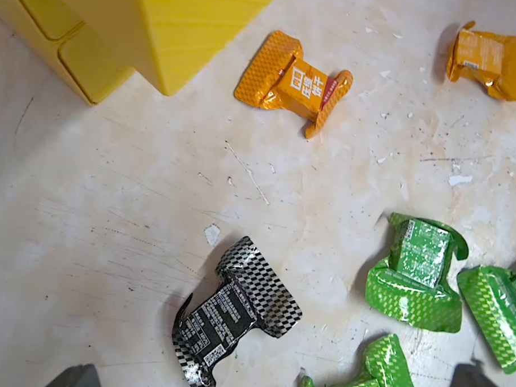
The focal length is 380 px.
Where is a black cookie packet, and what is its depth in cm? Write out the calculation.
Location: (251, 302)
Edge pixels: (177, 357), (275, 275)
Apparent size = √((275 − 177)² + (357 − 275)²) = 128 px
Real size ≈ 8.0 cm
Distance = focal length × real size ÷ apparent size = 380 × 8.0 ÷ 128 = 23.8 cm
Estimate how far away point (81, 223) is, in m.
0.271
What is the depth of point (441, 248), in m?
0.276
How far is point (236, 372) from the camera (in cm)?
25.4
